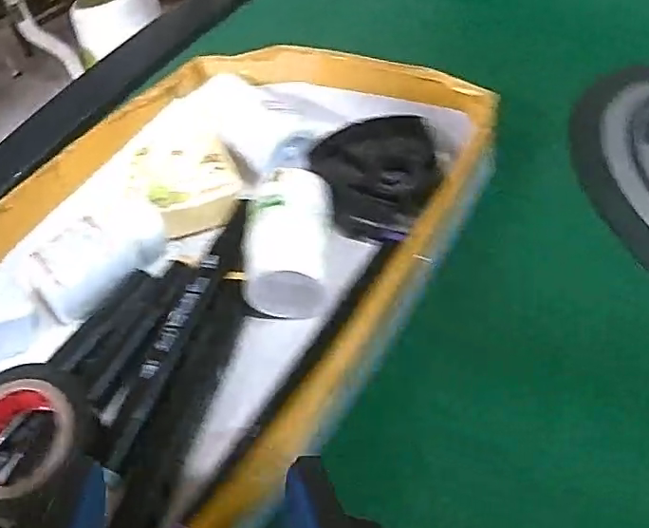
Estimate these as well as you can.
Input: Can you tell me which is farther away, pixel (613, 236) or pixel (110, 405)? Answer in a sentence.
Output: Pixel (613, 236) is the more distant one.
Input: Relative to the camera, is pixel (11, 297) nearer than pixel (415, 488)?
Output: no
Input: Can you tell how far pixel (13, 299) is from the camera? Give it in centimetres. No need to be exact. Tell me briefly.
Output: Roughly 23 centimetres from the viewpoint.
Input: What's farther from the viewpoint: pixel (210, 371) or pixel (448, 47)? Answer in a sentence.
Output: Pixel (448, 47), it's more distant.
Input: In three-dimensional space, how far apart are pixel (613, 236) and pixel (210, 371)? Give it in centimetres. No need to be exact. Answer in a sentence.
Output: That's roughly 19 centimetres.
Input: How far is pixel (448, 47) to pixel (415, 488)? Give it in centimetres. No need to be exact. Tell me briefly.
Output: About 30 centimetres apart.
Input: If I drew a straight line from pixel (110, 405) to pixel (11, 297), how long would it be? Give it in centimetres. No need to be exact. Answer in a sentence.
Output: My estimate is 7 centimetres.
